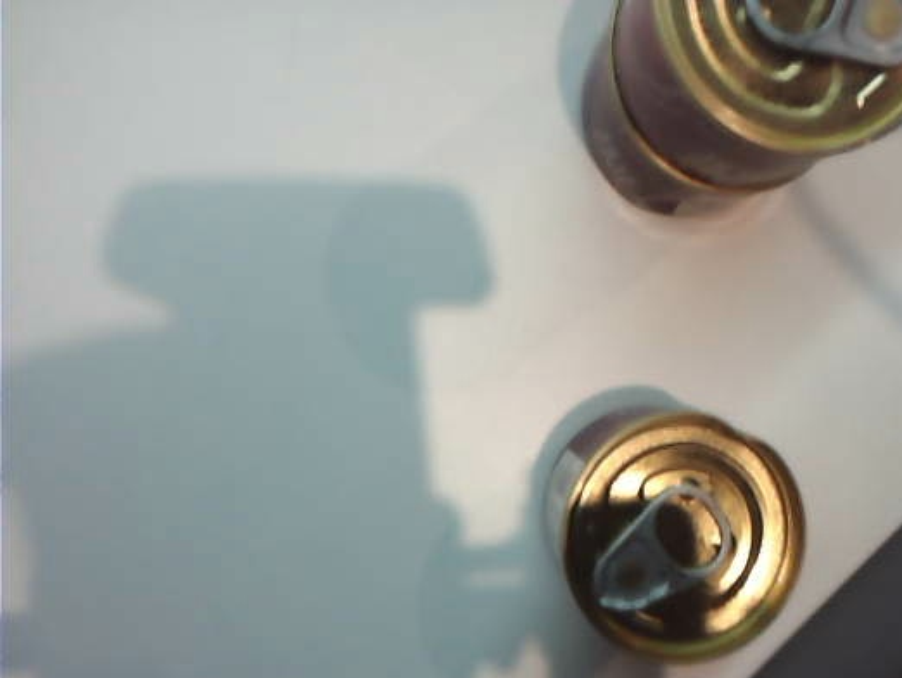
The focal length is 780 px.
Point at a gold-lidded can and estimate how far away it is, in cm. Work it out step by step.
Location: (674, 514)
Opposite edges: (674, 409), (674, 659)
Size in pixels = 659 - 409 = 250 px
Real size ≈ 5.4 cm
Distance = focal length × real size / size in pixels = 780 × 5.4 / 250 = 16.8 cm
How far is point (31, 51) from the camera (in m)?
0.174
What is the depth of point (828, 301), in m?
0.209
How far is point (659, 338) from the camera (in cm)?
20.2
